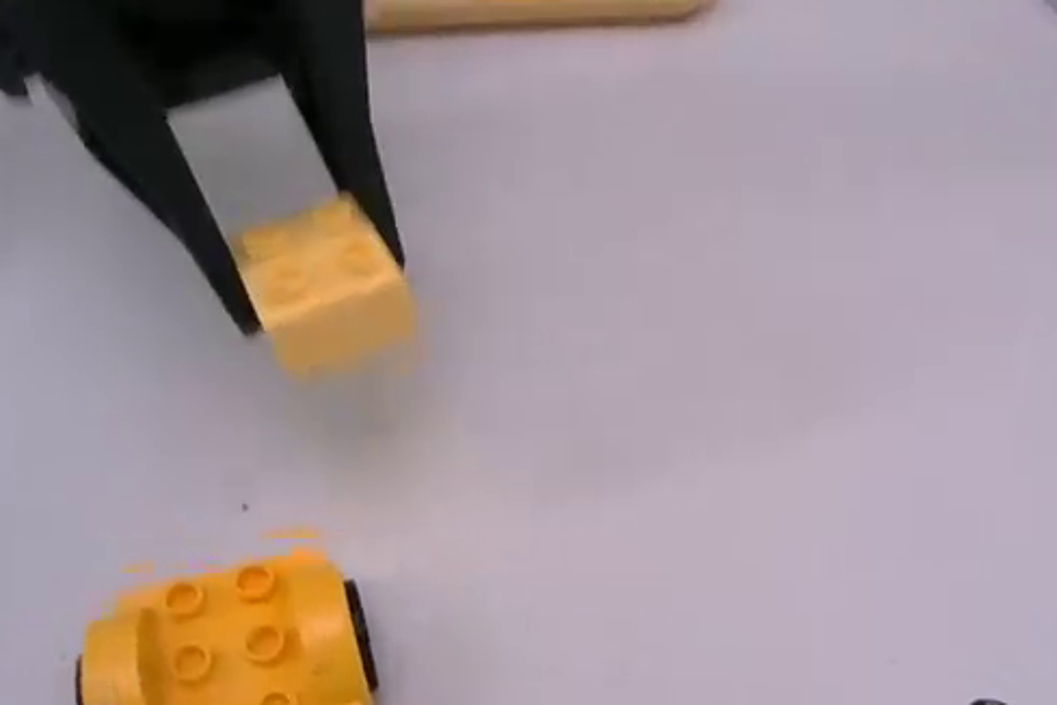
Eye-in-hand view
Side to side, the width of the held block is about 3 centimetres.
In this image, the depth of the held block is roughly 18 centimetres.
